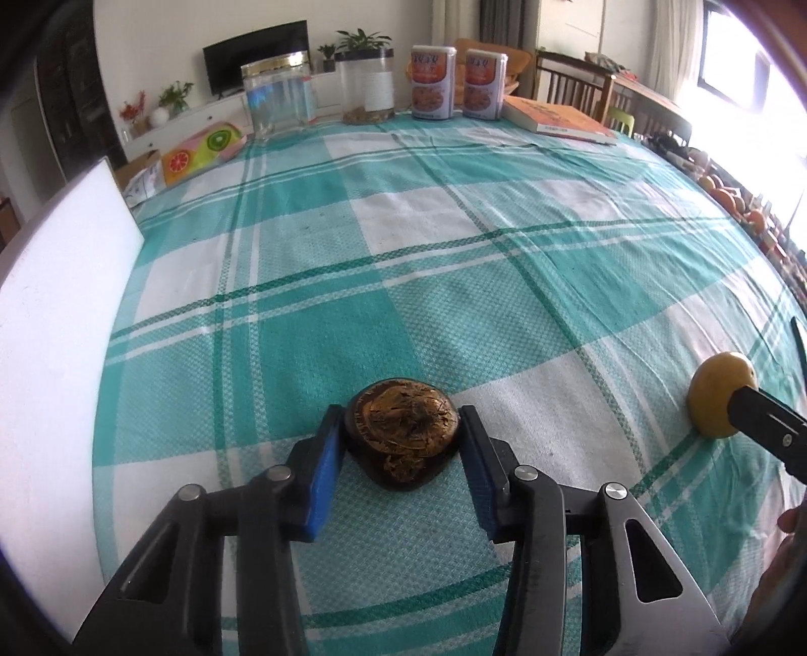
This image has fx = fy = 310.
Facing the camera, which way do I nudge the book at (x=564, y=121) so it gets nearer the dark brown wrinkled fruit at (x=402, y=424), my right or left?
right
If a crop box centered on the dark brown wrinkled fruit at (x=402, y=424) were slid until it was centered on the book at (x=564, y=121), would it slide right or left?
right
